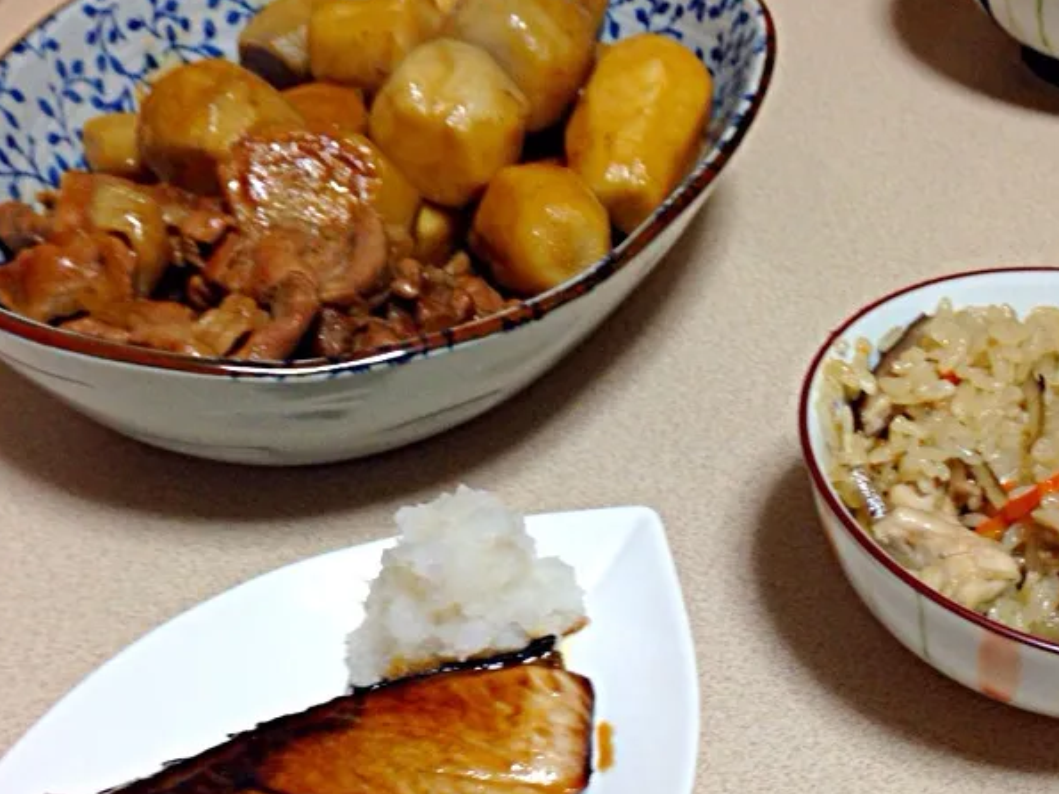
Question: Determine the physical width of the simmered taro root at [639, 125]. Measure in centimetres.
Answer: 3.6

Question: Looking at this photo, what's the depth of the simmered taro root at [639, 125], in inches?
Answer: 20.0

